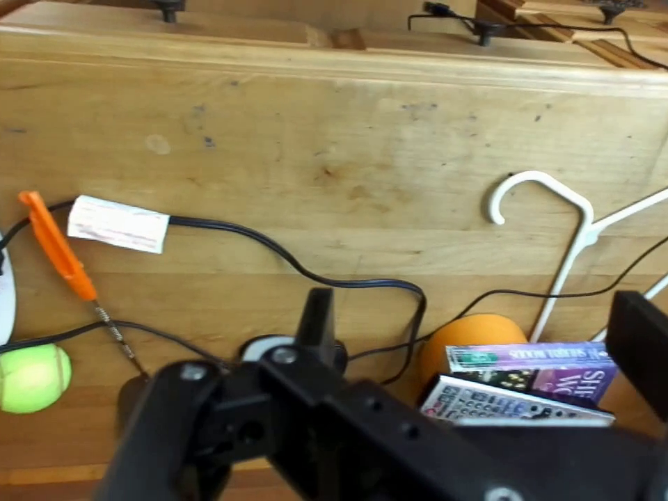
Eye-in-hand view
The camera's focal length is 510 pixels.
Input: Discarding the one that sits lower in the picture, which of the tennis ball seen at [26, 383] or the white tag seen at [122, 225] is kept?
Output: the white tag
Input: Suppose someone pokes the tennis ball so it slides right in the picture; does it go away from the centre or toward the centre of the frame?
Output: toward the centre
